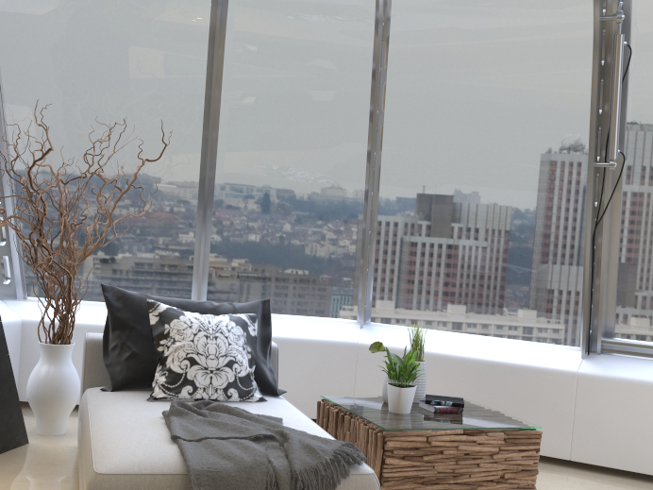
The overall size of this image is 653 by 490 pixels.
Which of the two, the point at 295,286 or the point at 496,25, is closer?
the point at 496,25

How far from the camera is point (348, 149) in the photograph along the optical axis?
6196mm

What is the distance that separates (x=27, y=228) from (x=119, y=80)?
131 centimetres

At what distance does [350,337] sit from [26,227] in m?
2.53

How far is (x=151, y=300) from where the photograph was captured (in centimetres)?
455

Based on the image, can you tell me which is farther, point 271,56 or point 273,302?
point 273,302

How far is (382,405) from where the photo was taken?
481 cm

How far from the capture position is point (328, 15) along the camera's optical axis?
5.84m

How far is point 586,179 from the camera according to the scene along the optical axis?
5.61m

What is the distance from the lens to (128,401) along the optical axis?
418 cm

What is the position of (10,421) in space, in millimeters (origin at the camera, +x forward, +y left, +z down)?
(4724, 1811, 1012)

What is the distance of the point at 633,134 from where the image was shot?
5412 millimetres

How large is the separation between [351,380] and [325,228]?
3.84 ft

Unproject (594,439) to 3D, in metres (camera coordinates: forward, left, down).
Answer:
(5.34, -1.71, 1.24)

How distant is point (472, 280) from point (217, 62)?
2403mm

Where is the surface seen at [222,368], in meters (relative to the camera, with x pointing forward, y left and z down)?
(4.37, 0.55, 0.65)

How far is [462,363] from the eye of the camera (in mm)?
5728

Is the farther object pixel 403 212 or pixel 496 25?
pixel 403 212

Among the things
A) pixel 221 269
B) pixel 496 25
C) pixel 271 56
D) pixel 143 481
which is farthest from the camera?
pixel 221 269

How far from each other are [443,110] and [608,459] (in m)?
2.56

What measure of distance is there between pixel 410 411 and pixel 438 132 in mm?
2194

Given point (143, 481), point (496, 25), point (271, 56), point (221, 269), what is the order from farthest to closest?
1. point (221, 269)
2. point (271, 56)
3. point (496, 25)
4. point (143, 481)

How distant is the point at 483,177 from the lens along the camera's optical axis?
19.4 feet
